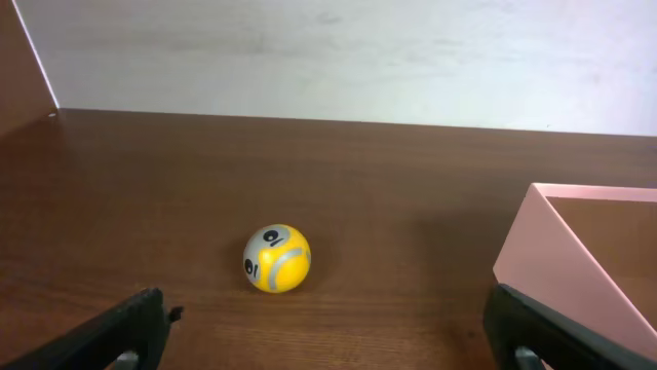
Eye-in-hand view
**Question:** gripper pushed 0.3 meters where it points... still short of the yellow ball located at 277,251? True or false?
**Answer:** false

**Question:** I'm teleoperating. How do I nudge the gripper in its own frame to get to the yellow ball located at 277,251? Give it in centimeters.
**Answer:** 4.3 centimeters to the left, 9.7 centimeters down and 15.2 centimeters forward

